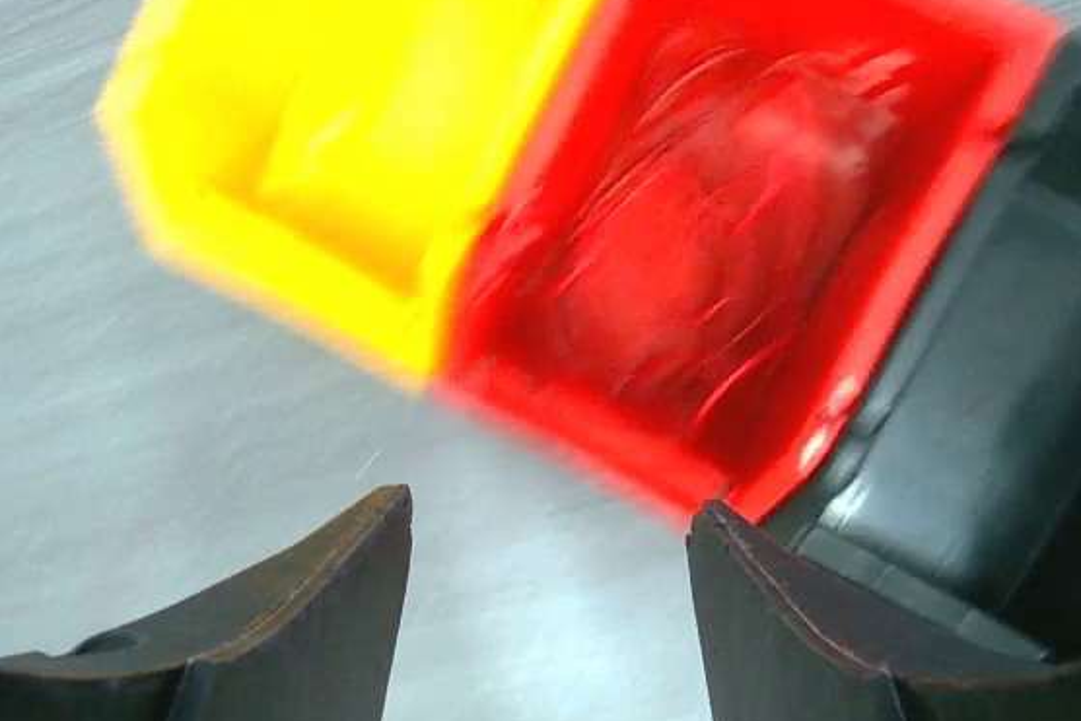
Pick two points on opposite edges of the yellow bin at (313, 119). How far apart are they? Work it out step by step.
True span ≈ 12.1 cm
Edge pixels: (142, 9), (507, 169)
Span in pixels = √((507 − 142)² + (169 − 9)²) = 399 px
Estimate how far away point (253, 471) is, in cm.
31.7
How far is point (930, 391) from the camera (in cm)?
29.3
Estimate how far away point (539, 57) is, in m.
0.222
